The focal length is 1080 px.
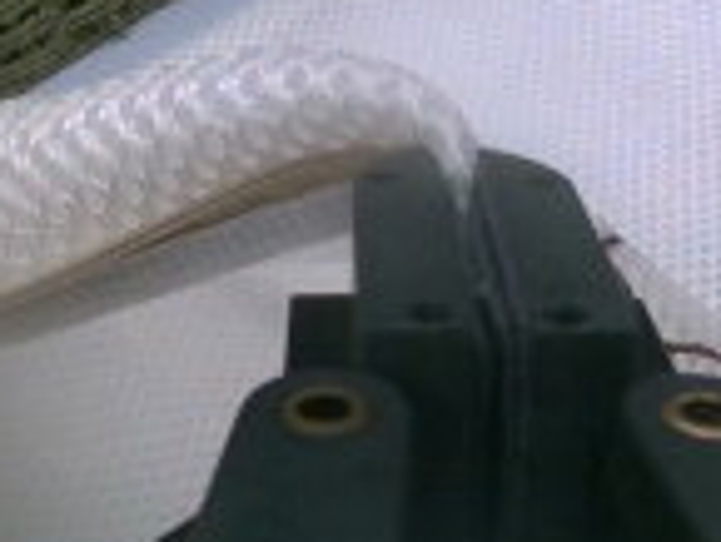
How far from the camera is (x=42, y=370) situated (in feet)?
0.842

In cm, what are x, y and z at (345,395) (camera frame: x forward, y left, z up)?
(7.4, 0.1, -0.8)

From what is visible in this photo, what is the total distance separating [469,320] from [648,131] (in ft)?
0.712

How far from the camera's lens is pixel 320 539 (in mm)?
61

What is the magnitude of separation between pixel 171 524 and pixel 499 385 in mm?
164

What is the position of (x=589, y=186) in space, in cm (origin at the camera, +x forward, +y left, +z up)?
(27.4, -5.8, 2.2)

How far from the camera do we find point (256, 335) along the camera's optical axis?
257mm

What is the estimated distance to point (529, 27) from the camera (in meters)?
0.309

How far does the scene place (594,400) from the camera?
79mm

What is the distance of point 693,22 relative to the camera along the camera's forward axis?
11.95 inches

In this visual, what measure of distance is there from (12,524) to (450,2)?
18.6 cm

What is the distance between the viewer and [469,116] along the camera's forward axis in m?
0.291

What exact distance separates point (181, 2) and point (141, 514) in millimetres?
169

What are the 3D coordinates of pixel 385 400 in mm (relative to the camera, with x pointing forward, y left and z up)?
(74, -2, -9)

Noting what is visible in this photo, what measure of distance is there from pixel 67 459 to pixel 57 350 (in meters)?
0.029

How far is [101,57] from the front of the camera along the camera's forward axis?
323 millimetres

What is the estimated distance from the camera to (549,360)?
7.9cm
